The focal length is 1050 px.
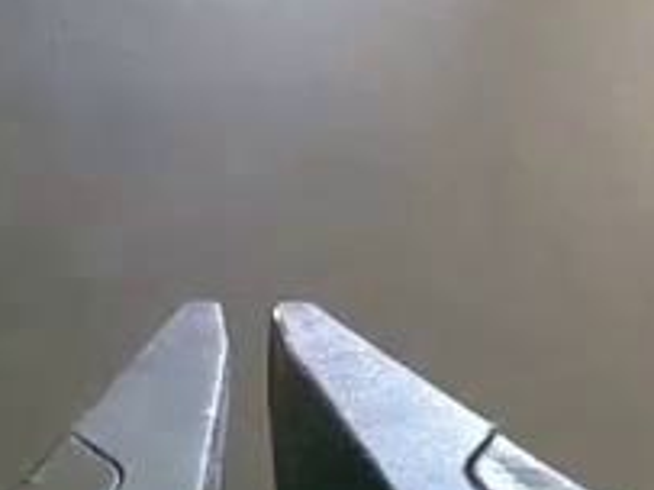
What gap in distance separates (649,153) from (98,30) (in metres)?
0.155

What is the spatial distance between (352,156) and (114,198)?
6.3cm

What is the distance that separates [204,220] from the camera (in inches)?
8.95

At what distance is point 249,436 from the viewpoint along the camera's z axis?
0.205 meters

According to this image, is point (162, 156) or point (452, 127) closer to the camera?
point (162, 156)

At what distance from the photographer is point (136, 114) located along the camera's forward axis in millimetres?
235

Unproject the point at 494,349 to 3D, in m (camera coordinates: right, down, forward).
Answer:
(0.036, 0.023, 0.242)

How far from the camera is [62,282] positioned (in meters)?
0.205

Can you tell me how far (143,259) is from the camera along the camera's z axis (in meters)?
0.216

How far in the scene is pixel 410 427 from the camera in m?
0.080

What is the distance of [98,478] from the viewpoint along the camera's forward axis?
0.224 feet

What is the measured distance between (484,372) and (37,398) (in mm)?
99

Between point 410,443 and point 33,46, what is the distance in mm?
182

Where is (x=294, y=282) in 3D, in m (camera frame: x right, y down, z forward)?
(-0.008, 0.008, 0.229)

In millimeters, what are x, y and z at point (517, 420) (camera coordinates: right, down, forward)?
(39, 37, 234)

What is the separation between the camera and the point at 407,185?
0.258 m

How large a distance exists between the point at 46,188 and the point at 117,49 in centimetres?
4.6

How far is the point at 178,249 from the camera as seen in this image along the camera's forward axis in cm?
22.1

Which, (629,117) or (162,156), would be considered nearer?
(162,156)
